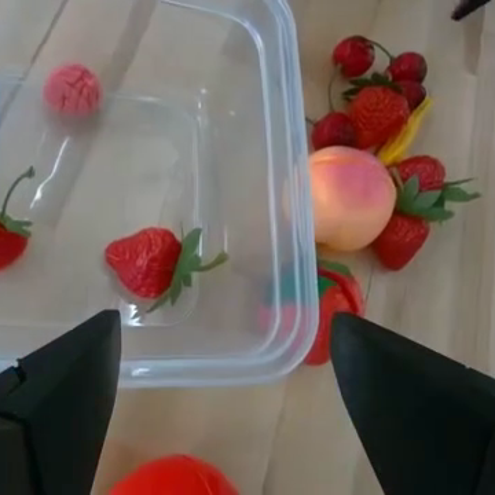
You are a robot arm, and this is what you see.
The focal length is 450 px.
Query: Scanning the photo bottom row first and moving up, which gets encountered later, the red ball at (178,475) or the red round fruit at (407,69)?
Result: The red round fruit.
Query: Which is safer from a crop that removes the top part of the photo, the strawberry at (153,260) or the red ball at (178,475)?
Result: The red ball.
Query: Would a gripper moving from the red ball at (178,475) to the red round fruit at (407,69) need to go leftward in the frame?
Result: No.
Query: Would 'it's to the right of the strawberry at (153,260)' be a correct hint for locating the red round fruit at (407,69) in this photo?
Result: Yes.
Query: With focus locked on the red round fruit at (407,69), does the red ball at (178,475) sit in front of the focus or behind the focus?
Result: In front of the focus.
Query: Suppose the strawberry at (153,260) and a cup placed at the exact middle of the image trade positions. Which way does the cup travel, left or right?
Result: Left.
